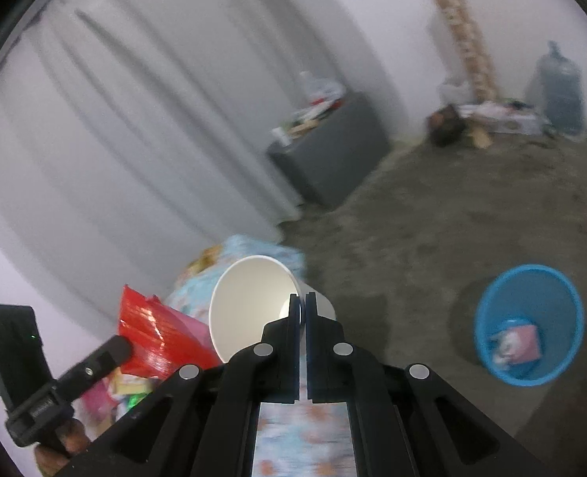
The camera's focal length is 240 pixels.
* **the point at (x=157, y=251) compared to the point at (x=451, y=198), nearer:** The point at (x=451, y=198)
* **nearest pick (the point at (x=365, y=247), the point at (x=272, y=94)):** The point at (x=365, y=247)
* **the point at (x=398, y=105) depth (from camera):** 1.10 m
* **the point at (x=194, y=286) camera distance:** 0.52 m
